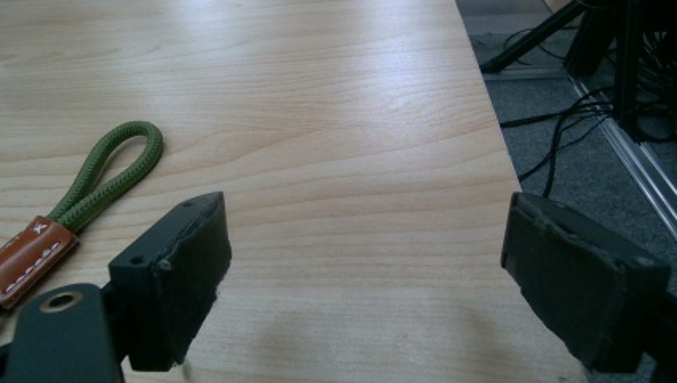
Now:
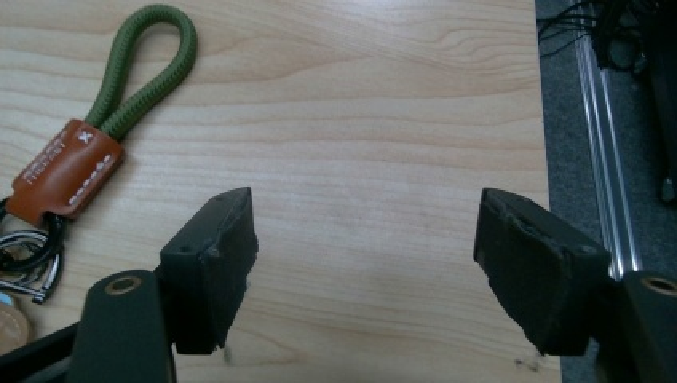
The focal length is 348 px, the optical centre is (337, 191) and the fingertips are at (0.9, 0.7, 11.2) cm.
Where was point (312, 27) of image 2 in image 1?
[265, 118]
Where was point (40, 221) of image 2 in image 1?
out of view
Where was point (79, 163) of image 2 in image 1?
[26, 252]
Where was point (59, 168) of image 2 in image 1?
[7, 260]
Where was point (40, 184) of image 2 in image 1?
out of view
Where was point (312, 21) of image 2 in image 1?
[266, 113]
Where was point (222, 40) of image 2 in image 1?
[186, 141]
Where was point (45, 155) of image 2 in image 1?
[1, 251]
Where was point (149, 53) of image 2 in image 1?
[122, 160]
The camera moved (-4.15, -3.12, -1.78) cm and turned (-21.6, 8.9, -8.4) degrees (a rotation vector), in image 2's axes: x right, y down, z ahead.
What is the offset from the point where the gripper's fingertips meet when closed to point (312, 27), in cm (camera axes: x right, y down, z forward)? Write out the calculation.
Same point in image 1: (265, 118)
Lens distortion: small
Corrected for the turn = (265, 118) rotated by (21.6, -8.9, 8.4) degrees = (212, -65)
Disparity in x = 212 − 312 = -100 px
Pixels from centre = 212 − 337 = -125 px
Depth = (focal length × move right − pixels from centre × move ahead) ÷ disparity = (348 × (-4.15) − (-125) × (-1.78)) ÷ (-100) = (-1444.2 − 222.5) ÷ (-100) = -1666.7 ÷ (-100) = 16.7 cm
Right of the camera = (x − centre x) × depth ÷ focal length = (312 − 337) × 16.7 ÷ 348 = -1.2 cm
Down from the camera = (y − centre y) × depth ÷ focal length = (27 − 191) × 16.7 ÷ 348 = -7.9 cm
Offset = (right, down, depth) − fingertips = (-1.2, -7.9, 16.7) − (0.9, 0.7, 11.2) = (-2.1, -8.6, 5.5) cm
Between the fingers? no
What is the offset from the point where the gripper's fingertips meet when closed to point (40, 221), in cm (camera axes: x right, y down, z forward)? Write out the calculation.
Same point in image 1: out of view, so can't triangulate
Depth ≈ 12.1 cm
Right of the camera = (x − centre x) × depth ÷ focal length = (40 − 337) × 12.1 ÷ 348 = -10.3 cm
Down from the camera = (y − centre y) × depth ÷ focal length = (221 − 191) × 12.1 ÷ 348 = 1.0 cm
Offset = (right, down, depth) − fingertips = (-10.3, 1.0, 12.1) − (0.9, 0.7, 11.2) = (-11.2, 0.3, 0.9) cm
Between the fingers? no
